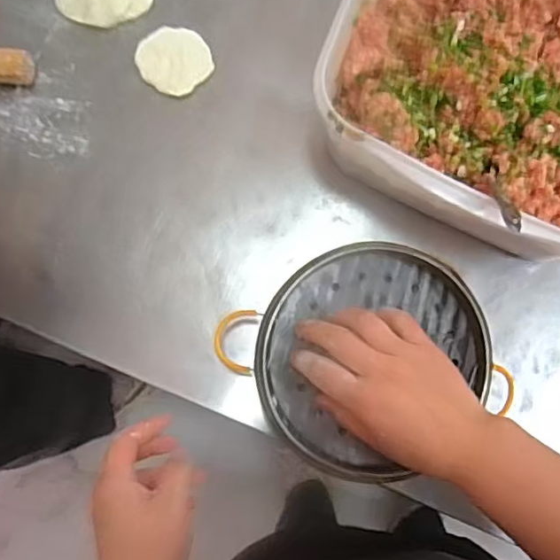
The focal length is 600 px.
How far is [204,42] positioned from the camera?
1.700 ft

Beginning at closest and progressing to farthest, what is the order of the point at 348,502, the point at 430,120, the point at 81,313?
the point at 430,120 < the point at 81,313 < the point at 348,502

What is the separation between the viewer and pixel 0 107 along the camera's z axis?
51.8cm

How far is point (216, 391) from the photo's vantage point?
474 mm

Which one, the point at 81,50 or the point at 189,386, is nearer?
the point at 189,386

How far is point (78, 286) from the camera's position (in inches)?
19.70

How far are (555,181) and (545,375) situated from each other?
16.0 centimetres

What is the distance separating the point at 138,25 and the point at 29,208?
17.0cm

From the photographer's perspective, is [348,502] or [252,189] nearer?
[252,189]

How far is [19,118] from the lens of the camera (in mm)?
516

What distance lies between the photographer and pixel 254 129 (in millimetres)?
504

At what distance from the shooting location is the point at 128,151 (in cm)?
50.7

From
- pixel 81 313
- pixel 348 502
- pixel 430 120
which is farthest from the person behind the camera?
pixel 348 502

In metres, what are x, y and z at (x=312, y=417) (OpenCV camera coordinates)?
(0.027, 0.103, 0.438)

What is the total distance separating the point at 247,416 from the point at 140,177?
205 mm

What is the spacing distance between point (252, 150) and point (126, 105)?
10.4cm

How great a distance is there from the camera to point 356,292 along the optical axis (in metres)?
0.453

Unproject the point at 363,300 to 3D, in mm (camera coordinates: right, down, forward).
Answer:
(67, 17, 452)

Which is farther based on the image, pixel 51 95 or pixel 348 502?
pixel 348 502

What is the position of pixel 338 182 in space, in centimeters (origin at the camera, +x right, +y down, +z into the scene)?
(5.2, -7.9, 49.7)

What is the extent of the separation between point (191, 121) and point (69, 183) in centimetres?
10.6

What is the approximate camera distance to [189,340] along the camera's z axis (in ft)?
1.582

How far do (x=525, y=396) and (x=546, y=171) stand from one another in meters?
0.183
